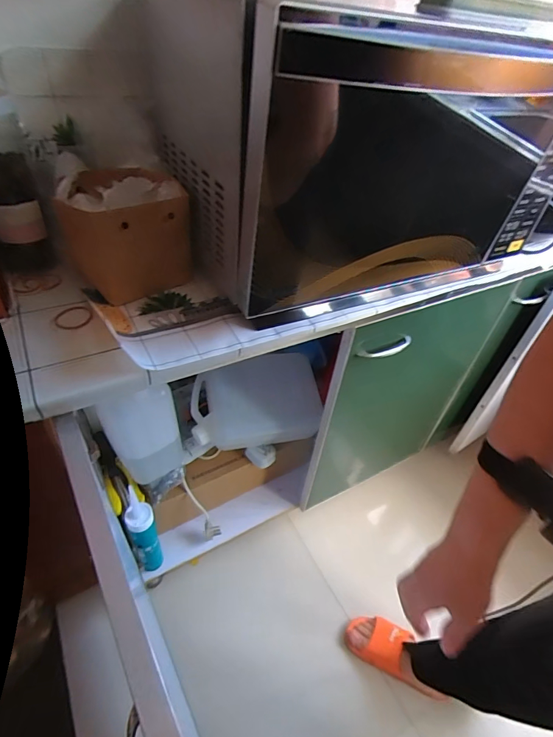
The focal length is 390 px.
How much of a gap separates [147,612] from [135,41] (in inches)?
36.36

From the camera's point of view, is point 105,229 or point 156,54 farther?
point 156,54

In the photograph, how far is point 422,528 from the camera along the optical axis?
1.065 metres

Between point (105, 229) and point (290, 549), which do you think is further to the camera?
point (290, 549)

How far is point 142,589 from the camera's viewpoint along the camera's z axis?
2.585 ft

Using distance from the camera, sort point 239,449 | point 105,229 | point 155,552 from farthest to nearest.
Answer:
1. point 239,449
2. point 155,552
3. point 105,229

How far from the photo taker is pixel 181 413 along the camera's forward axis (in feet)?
3.003

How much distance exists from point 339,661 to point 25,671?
658mm

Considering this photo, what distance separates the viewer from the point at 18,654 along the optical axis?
2.657 feet

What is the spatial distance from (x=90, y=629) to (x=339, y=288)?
3.090 feet

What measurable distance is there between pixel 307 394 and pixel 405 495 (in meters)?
0.499

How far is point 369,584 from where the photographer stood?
3.231ft

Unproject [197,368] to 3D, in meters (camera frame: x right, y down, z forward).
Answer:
(-0.092, 0.000, 0.450)

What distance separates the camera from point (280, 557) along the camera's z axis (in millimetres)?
1019

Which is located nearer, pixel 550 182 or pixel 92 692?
pixel 550 182

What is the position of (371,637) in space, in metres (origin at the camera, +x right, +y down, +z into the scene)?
(0.210, 0.597, 0.868)

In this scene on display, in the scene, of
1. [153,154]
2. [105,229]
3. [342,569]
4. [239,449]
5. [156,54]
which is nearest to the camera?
[105,229]

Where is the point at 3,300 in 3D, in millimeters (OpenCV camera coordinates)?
(-319, -79, 456)

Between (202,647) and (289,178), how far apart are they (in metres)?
0.952

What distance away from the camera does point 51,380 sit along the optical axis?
1.290ft

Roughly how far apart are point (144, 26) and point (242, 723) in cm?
115.2

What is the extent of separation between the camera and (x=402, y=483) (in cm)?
111.4

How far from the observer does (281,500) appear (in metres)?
0.984
